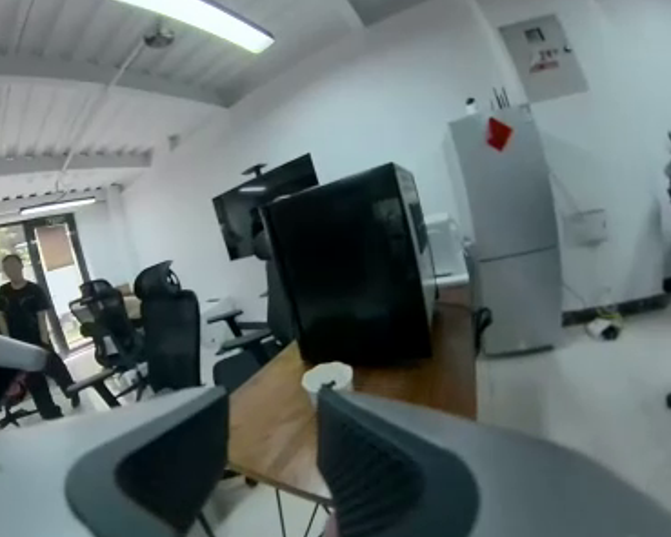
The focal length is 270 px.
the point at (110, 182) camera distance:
12 ft
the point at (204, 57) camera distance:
6 ft
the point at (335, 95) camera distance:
7 ft
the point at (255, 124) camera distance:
8 ft
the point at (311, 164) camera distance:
7 ft
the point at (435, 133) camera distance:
6 ft
